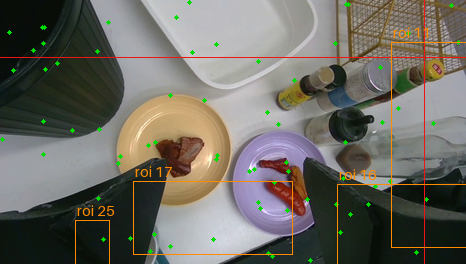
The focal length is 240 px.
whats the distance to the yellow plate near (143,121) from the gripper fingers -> roughly 33.0 cm
